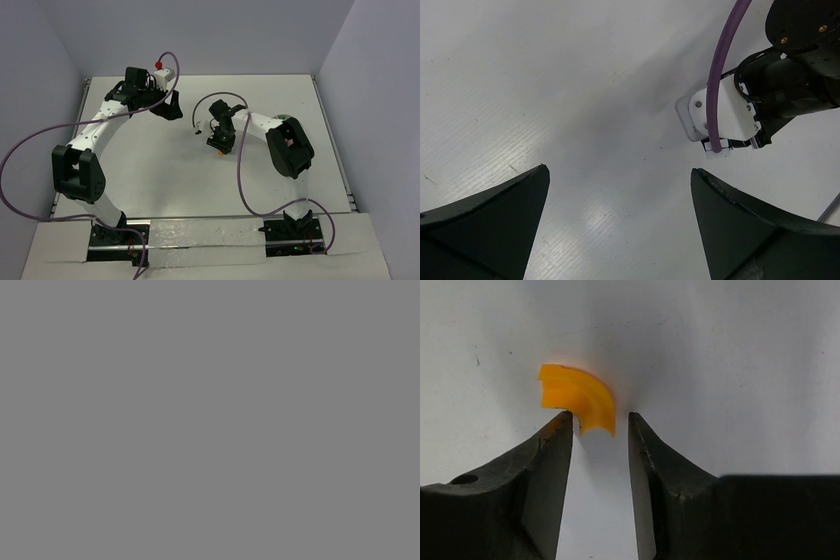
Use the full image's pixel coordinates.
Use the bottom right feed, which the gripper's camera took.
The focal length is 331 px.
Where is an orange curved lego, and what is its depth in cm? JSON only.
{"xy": [578, 396], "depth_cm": 14.1}
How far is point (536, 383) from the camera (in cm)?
14.2
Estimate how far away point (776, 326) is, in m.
0.124
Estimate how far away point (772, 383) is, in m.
0.139
